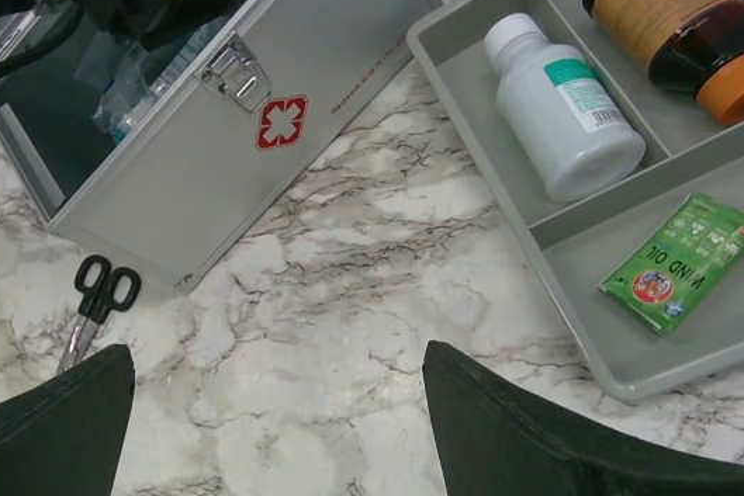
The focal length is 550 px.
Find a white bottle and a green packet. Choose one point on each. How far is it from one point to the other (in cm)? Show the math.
White bottle: at (556, 107), depth ≈ 25.7 cm
Green packet: at (675, 262), depth ≈ 23.7 cm
Offset in the image plane ≈ 8.5 cm
Depth offset = 25.7 − 23.7 = 2.0 cm
Distance = √(offset in the image plane² + depth offset²) = √(8.5² + 2.0²) = 8.7 cm
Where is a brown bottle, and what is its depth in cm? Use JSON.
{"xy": [661, 9], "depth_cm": 25.0}
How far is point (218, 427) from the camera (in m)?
0.34
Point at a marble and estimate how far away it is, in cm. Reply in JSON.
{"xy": [279, 353], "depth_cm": 34.0}
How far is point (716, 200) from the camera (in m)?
0.24
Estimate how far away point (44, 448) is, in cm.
9.9
